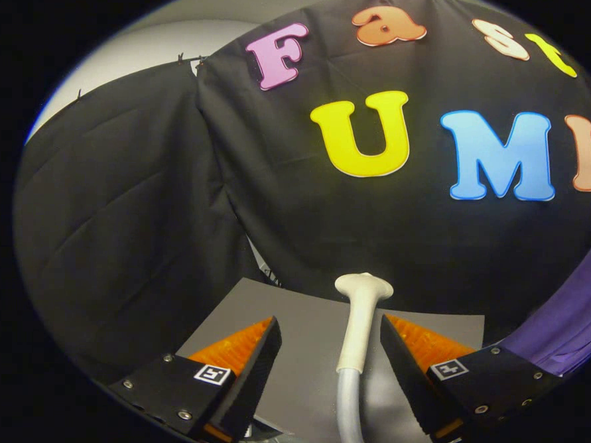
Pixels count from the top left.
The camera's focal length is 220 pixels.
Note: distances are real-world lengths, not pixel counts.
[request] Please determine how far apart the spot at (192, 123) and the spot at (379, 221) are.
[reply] about 81.2 cm
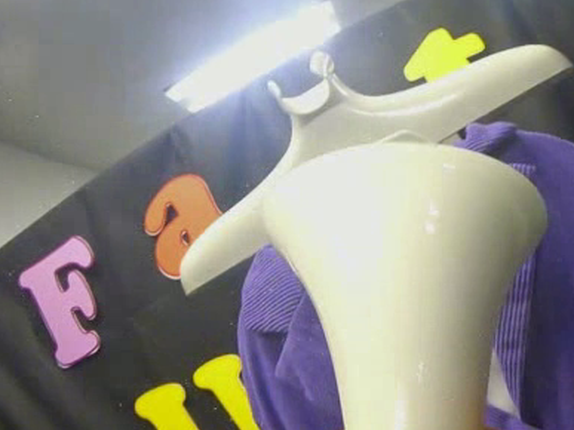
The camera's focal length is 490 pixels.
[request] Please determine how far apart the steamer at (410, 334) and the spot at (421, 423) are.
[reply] about 2.4 cm
